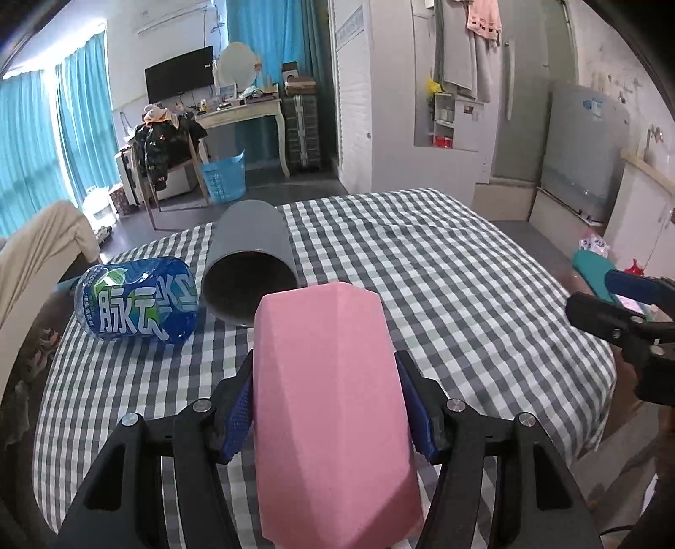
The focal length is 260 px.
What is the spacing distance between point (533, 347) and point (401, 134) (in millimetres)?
1086

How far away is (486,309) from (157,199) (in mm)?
2423

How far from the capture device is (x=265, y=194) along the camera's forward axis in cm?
180.7

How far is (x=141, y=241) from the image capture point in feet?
4.827

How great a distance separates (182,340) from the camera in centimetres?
17.9

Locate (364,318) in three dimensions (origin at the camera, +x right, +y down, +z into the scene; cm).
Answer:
(1.4, 1.1, 9.5)

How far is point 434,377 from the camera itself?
0.508 ft

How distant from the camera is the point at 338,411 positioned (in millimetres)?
72

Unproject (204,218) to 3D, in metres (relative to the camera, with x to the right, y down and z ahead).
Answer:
(-0.846, -0.481, 1.597)

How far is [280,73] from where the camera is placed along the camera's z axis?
5.647ft

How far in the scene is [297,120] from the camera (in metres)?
1.783

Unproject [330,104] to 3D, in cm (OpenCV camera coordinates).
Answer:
(2.7, -155.9, 180.2)

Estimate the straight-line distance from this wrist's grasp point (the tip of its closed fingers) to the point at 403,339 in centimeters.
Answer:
7.5

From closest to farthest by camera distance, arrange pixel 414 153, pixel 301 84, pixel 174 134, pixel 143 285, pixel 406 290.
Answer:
pixel 143 285 → pixel 406 290 → pixel 414 153 → pixel 174 134 → pixel 301 84

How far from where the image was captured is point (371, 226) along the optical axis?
11.68 inches

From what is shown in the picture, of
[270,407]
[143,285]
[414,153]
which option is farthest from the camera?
[414,153]

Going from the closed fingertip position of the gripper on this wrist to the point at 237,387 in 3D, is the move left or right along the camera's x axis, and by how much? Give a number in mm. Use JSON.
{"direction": "left", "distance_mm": 32}

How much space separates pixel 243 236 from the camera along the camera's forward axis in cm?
17.0

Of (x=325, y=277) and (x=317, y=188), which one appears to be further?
(x=317, y=188)

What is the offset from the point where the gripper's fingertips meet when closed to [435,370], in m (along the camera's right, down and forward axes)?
(0.073, 0.020, 0.028)

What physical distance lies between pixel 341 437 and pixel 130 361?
20.2 cm

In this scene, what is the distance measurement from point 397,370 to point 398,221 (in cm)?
25.6

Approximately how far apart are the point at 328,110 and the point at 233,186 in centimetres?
104.3

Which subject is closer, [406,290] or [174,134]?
[406,290]

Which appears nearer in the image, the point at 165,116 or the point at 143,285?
the point at 143,285

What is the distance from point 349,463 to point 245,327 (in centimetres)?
15.4

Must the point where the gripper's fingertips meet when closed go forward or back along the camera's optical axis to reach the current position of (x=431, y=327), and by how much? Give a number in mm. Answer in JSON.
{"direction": "forward", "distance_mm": 56}
